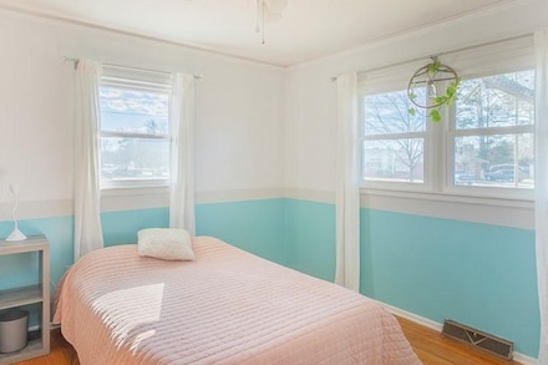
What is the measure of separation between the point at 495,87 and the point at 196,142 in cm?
256

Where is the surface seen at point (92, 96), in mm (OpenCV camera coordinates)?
(-1451, -691, 2891)

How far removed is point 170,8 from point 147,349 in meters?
2.20

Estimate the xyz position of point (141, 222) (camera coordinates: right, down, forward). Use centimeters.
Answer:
(-119, 35, 331)

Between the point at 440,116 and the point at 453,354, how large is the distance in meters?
1.73

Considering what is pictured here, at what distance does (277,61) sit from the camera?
408 centimetres

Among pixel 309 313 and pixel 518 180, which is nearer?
pixel 309 313

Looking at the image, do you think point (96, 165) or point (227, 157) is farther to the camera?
point (227, 157)

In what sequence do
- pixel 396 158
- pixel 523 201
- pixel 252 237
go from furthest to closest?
1. pixel 252 237
2. pixel 396 158
3. pixel 523 201

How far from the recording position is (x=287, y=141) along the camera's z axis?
4.38 meters

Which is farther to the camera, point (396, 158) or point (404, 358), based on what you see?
point (396, 158)

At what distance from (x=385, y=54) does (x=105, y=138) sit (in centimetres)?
257

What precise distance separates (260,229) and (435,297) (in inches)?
72.5

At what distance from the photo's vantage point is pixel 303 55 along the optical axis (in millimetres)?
3851

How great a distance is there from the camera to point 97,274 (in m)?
2.52

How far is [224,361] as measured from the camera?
157cm

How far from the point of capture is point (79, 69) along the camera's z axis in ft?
9.33

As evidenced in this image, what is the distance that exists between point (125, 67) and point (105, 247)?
1.53 meters

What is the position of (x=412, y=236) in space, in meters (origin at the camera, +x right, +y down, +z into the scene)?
(1.16, 0.44, 3.19)

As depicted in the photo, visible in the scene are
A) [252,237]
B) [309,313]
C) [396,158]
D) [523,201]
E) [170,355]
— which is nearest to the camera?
[170,355]

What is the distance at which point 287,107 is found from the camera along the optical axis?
436 centimetres

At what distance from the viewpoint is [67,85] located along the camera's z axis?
2.86 meters

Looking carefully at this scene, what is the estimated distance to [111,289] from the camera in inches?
90.6
